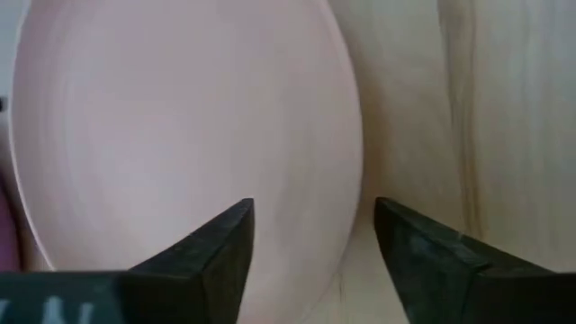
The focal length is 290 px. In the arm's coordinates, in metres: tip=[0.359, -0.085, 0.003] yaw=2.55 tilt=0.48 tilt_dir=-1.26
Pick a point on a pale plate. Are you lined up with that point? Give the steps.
Pale plate: at (184, 111)
Where the gripper would land: (323, 211)
Gap right in the picture ≈ -0.073 m
Gap up in the picture ≈ 0.044 m
Picture right, in the arm's axes = (cos(yaw), sin(yaw)) = (cos(2.55), sin(2.55)) = (-0.830, 0.558)
Picture up, in the arm's axes = (-sin(yaw), cos(yaw)) = (-0.558, -0.830)
Move = gap right × picture right + gap up × picture up = -0.073 × (-0.830, 0.558) + 0.044 × (-0.558, -0.830) = (0.036, -0.077) m
Target = tip + move = (0.359, -0.085) + (0.036, -0.077) = (0.395, -0.162) m
Length of the move = √(0.036² + (-0.077)²) = 0.085 m
Lined up (within 0.02 m)? 0.085 ≥ 0.02, so no
